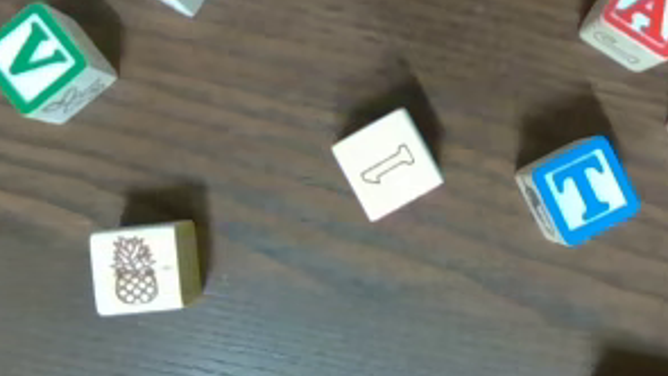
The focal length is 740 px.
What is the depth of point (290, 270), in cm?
28.9
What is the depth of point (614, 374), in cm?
29.1
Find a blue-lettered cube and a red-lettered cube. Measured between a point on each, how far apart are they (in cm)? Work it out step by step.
Blue-lettered cube: at (578, 191), depth ≈ 26.0 cm
Red-lettered cube: at (653, 1), depth ≈ 25.9 cm
Difference across the image ≈ 7.2 cm
Depth difference = 26.0 - 25.9 = 0.1 cm
Distance = sqrt(difference across the image^2 + depth difference^2) = sqrt(7.2^2 + 0.1^2) = 7.2 cm
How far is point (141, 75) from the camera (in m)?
0.287
